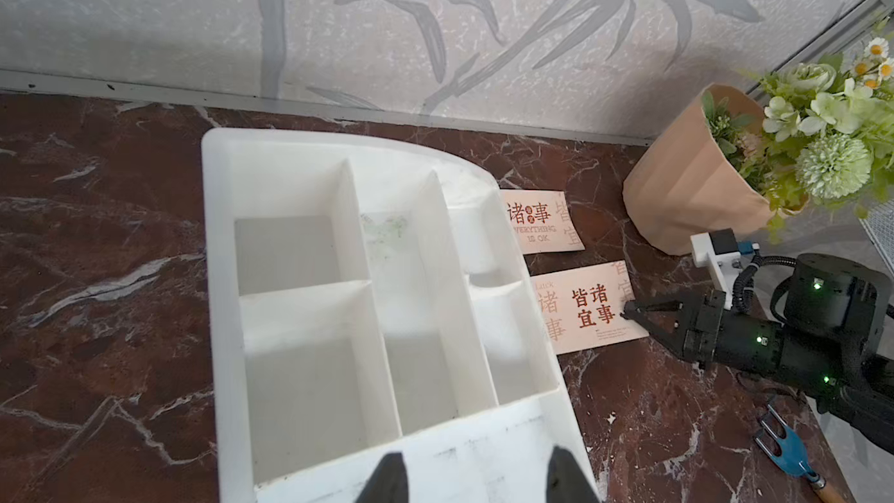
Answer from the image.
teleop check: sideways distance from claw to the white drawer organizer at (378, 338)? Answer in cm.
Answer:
left 4.2 cm
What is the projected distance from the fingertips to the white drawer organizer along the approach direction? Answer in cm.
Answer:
8.2 cm
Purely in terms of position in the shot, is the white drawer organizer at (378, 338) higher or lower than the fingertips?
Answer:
higher
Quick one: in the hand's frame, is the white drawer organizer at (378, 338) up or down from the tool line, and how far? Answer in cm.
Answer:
down 3.4 cm
